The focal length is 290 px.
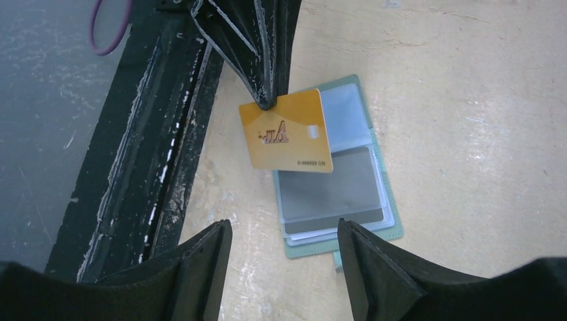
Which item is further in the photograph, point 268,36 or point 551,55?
point 551,55

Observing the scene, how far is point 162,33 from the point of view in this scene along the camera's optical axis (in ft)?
1.21

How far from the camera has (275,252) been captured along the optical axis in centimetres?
26.9

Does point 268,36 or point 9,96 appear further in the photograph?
point 9,96

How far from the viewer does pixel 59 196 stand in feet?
1.10

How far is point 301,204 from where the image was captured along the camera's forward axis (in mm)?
261

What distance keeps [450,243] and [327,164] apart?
5.28 inches

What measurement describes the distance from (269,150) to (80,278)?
0.26 meters

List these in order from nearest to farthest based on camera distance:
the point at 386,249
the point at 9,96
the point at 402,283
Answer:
the point at 402,283
the point at 386,249
the point at 9,96

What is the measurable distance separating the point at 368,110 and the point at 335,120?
1.35 inches

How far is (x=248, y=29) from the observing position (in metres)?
0.19

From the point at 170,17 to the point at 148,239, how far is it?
0.908 feet

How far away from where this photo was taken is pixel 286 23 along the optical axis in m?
0.18

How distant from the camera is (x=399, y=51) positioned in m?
0.29

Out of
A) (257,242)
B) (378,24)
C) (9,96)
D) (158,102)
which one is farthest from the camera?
(9,96)

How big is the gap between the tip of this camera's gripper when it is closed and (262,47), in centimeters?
11.9

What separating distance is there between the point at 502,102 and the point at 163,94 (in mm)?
352

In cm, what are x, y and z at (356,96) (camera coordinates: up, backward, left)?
(6.4, -27.7, -6.4)

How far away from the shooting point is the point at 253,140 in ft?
0.74

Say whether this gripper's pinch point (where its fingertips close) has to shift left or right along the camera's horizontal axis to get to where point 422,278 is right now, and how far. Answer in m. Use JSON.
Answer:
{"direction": "right", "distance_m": 0.034}

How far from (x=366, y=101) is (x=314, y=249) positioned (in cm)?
15.0

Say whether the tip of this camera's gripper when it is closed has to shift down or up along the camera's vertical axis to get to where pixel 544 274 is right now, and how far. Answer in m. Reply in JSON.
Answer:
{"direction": "up", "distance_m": 0.023}

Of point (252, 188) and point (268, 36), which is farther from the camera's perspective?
point (252, 188)

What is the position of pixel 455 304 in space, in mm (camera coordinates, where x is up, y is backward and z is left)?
(-23, -47, -27)

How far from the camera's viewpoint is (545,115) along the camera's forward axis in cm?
24.5

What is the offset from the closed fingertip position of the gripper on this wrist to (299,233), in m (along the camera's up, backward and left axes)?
(-0.025, -0.110, -0.012)

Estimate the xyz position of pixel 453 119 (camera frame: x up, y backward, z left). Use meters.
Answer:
(0.040, -0.262, -0.150)
